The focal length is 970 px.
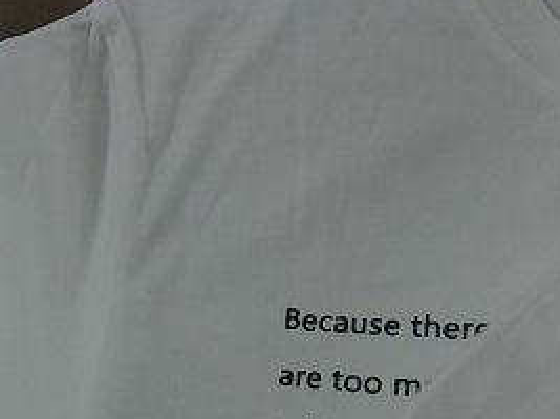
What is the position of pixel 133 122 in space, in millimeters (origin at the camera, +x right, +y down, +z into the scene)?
(-64, -38, 423)

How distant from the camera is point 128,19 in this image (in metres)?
0.436

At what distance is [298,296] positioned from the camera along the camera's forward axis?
1.266 feet

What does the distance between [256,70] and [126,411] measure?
6.03 inches

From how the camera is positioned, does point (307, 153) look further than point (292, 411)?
Yes

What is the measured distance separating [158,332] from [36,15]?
0.164 metres

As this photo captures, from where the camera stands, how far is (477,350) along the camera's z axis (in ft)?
1.092

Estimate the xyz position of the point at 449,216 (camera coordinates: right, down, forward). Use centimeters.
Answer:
(6.4, 0.3, 38.0)

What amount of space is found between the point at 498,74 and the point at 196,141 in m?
0.124

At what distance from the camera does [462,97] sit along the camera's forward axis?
1.281 feet

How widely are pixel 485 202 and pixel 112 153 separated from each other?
0.520 ft

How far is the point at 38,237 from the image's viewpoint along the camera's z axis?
1.380ft

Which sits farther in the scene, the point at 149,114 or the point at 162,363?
the point at 149,114

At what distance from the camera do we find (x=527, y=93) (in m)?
0.385

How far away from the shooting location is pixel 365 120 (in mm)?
398

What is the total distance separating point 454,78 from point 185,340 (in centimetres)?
14.9

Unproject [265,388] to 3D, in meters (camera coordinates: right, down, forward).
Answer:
(-0.006, 0.071, 0.380)

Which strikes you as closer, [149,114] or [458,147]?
[458,147]

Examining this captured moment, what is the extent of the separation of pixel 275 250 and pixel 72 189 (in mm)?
97

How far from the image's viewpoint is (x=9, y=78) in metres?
0.444

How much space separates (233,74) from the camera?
41.7 cm
